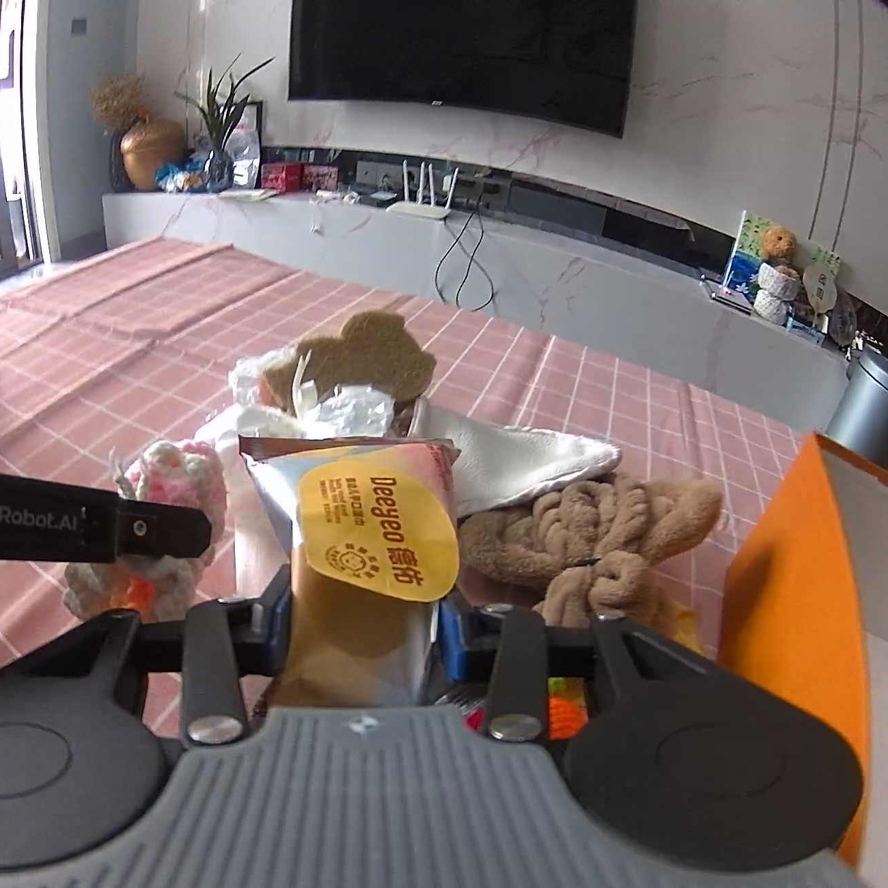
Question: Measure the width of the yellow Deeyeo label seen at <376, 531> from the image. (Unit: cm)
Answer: Roughly 4.9 cm.

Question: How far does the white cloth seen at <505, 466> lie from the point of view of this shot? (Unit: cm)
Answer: Roughly 31.4 cm.

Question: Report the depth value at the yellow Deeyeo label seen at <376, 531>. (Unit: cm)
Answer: Roughly 14.6 cm.

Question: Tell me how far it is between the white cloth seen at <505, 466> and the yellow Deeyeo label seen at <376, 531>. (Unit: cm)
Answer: Roughly 18.9 cm.

